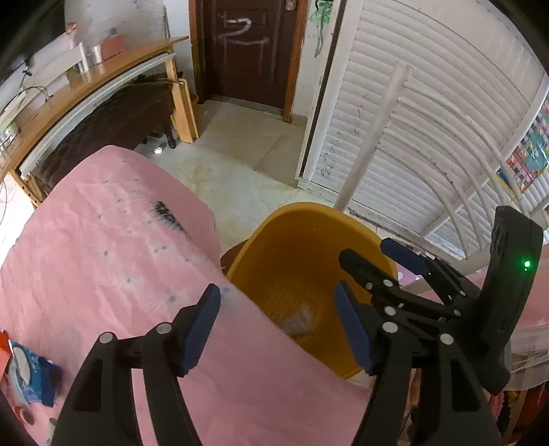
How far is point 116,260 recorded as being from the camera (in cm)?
12.1

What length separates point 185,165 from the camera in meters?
1.162

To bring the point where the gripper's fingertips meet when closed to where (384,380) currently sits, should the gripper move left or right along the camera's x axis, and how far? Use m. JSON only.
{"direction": "right", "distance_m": 0.033}

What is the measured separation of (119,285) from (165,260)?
0.041 meters

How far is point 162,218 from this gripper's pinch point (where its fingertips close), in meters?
0.100

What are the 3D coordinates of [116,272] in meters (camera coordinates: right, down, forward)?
(-0.114, 0.028, 0.117)

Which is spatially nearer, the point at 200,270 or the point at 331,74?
the point at 200,270

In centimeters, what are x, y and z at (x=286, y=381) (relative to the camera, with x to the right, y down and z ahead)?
(0.6, 8.7, 10.1)

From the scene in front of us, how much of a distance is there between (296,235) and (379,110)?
10.77 inches

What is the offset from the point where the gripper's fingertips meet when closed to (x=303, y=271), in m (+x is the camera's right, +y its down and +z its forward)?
(0.059, 0.045, 0.302)

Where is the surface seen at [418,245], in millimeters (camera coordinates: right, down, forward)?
(810, 68, 1001)

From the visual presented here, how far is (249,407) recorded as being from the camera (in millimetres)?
91

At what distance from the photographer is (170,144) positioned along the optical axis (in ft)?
3.967

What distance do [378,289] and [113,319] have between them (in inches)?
7.08

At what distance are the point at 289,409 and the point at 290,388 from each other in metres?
0.015

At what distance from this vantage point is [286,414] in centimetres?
9.0

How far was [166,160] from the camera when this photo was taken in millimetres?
1178

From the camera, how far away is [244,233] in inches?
38.44

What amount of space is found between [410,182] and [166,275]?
94.1 cm

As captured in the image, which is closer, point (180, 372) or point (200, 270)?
point (180, 372)

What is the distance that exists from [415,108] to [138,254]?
41.6 cm

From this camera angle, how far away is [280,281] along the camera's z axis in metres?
0.433

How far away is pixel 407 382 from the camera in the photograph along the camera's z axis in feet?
0.142

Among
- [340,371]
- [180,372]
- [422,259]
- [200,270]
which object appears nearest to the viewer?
[180,372]

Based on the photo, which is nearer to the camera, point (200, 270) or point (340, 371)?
point (200, 270)

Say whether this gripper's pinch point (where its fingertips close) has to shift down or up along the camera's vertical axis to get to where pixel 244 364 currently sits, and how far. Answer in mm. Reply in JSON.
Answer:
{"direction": "down", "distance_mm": 41}

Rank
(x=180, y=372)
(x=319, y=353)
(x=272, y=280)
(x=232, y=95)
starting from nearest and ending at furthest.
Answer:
1. (x=180, y=372)
2. (x=319, y=353)
3. (x=272, y=280)
4. (x=232, y=95)
